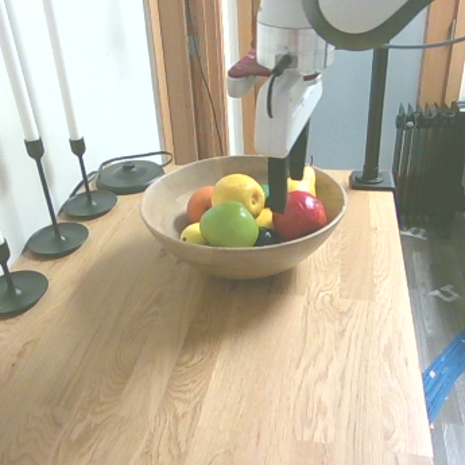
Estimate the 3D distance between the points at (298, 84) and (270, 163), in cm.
10.0
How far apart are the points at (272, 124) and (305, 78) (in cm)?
8.0
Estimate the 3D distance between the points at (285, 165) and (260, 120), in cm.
8.0
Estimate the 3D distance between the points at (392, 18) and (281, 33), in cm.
14.9
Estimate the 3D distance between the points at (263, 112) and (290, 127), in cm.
3.7
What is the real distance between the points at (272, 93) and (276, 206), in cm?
17.3
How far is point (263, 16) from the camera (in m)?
0.570
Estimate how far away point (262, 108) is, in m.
0.555
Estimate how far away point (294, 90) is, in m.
0.559
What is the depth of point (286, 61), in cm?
56.6
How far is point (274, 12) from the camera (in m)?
0.557
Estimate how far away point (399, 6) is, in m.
0.428
